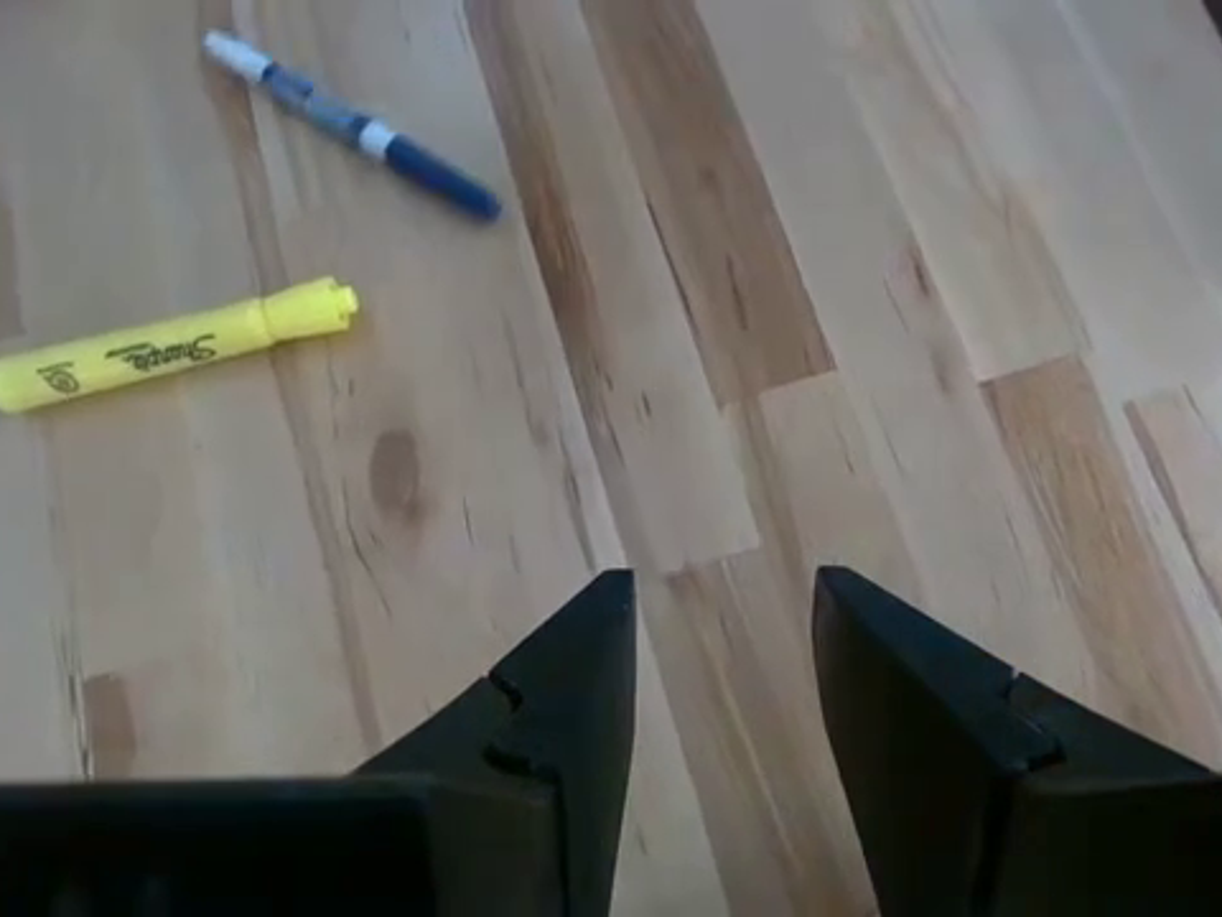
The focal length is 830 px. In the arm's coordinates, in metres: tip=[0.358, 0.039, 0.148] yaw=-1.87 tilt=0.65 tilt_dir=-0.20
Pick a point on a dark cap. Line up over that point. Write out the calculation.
Dark cap: at (441, 177)
Spot straight below the gripper: (722, 663)
Offset right in the picture ≈ -0.098 m
Offset up in the picture ≈ 0.169 m
Picture right, in the arm's axes = (cos(yaw), sin(yaw)) = (cos(-1.87), sin(-1.87)) = (-0.295, -0.956)
Picture up, in the arm's axes = (-sin(yaw), cos(yaw)) = (0.956, -0.295)
Move = offset right × picture right + offset up × picture up = -0.098 × (-0.295, -0.956) + 0.169 × (0.956, -0.295) = (0.190, 0.044) m
New position = tip + move = (0.358, 0.039) + (0.190, 0.044) = (0.548, 0.083) m
Distance to move = √(0.190² + 0.044²) = 0.195 m
Lined up before the move (within 0.02 m)? 0.195 ≥ 0.02, so no
